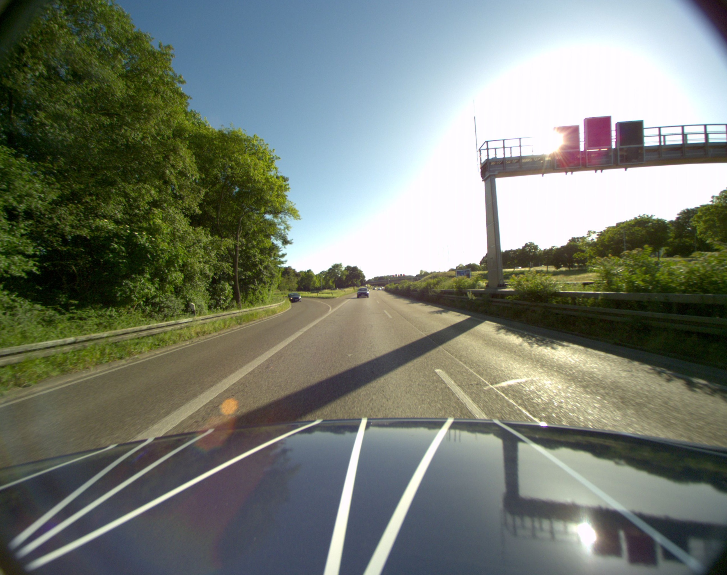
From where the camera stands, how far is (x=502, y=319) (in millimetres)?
10899

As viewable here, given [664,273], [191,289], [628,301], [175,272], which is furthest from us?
[191,289]

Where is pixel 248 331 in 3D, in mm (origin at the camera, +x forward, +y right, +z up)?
(11351, -5156, -1832)

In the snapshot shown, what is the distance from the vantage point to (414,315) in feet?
45.1

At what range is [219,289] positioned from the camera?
18.0 metres

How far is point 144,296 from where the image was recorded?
394 inches

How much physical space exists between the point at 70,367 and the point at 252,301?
19.4 meters

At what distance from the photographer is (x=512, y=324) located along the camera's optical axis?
33.1 ft

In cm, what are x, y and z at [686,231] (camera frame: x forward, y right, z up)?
(7773, 9784, 1794)

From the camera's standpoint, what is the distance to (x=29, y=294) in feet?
29.9

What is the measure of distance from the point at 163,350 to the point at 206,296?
8396mm

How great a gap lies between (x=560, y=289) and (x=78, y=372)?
1297 cm

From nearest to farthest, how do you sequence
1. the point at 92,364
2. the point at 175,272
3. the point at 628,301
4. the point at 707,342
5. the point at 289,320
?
the point at 707,342 < the point at 92,364 < the point at 628,301 < the point at 175,272 < the point at 289,320

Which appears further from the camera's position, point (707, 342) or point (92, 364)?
point (92, 364)

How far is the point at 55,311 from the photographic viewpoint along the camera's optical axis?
7.99 meters

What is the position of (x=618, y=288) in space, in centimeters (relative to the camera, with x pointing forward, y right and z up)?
(692, 686, 5)

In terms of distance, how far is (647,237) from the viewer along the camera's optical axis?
52.8 m

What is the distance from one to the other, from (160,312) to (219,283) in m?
6.80

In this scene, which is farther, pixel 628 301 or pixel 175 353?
pixel 175 353

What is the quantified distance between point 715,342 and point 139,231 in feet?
53.8

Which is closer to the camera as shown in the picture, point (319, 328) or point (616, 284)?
point (616, 284)

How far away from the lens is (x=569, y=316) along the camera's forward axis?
791 centimetres

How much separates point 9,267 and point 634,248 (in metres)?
90.3
